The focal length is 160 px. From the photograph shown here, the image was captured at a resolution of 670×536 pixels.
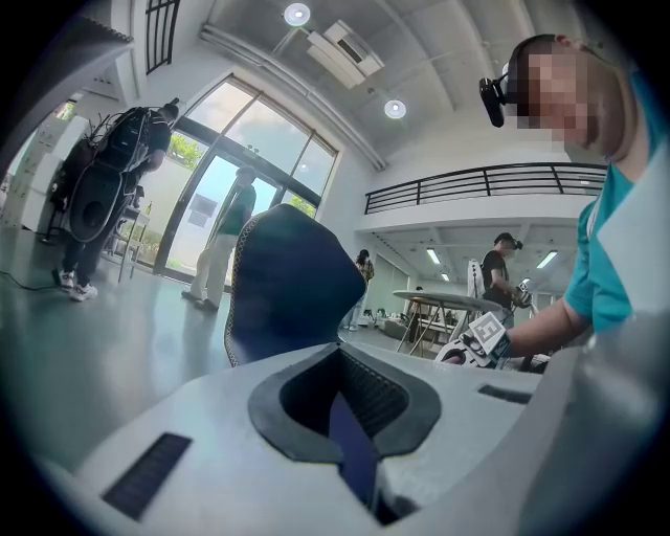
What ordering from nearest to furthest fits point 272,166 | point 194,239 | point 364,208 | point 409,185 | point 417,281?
1. point 194,239
2. point 272,166
3. point 409,185
4. point 364,208
5. point 417,281

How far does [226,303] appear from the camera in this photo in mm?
2056

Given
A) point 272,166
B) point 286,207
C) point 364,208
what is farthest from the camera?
point 364,208

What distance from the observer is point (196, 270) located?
217.6 centimetres

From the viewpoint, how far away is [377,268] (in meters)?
5.445

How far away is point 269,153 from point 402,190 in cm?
332.4

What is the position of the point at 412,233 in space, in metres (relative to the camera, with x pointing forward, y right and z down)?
(4.140, 2.169, -0.902)

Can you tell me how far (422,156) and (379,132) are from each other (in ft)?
6.130

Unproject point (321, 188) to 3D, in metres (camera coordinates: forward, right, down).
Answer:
(3.868, -0.362, -2.012)

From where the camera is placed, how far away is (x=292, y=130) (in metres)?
3.135

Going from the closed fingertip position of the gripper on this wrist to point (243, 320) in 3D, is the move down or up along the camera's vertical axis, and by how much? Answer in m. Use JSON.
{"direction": "down", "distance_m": 0.073}

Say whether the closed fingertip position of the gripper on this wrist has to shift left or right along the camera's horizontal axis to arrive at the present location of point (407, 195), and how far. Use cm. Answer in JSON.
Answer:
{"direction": "right", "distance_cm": 177.4}

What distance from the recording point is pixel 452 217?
251.0 centimetres

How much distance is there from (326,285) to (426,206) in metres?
3.411

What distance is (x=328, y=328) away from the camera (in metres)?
0.503

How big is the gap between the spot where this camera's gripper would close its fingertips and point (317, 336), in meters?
0.405

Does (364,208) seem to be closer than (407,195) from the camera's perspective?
No

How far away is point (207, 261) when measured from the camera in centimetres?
156.7

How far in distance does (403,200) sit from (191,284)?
15.918ft

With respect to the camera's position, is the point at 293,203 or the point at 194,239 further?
the point at 293,203

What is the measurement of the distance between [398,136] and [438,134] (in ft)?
4.637

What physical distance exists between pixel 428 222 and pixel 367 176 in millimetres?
2735

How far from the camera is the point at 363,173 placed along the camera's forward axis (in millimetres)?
4426

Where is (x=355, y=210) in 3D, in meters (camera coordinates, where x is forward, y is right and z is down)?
(4.288, 0.551, -1.552)

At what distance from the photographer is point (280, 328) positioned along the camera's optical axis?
1.246 feet

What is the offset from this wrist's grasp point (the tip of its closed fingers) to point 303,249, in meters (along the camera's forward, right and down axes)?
(0.313, -0.097, -0.098)
